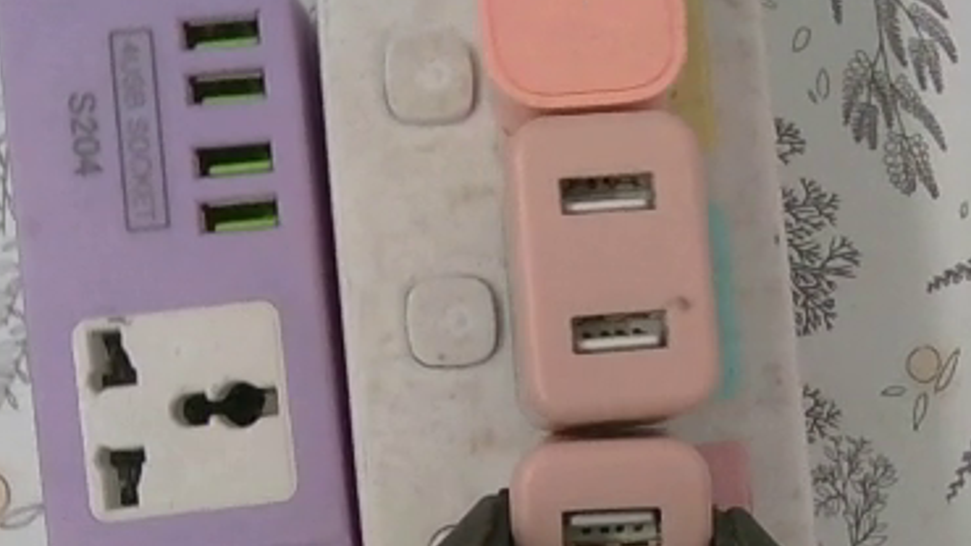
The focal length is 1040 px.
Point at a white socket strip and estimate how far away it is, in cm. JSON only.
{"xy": [442, 426], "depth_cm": 17.4}
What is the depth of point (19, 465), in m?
0.20
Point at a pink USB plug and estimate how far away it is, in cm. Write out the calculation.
Pixel: (610, 248)
Opposite edges: (601, 112), (623, 424)
Size in pixels = √((623 - 601)² + (424 - 112)²) = 313 px
Actual size ≈ 4.1 cm
Distance = focal length × actual size / size in pixels = 1040 × 4.1 / 313 = 13.6 cm
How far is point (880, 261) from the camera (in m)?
0.21
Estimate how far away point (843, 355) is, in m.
0.21
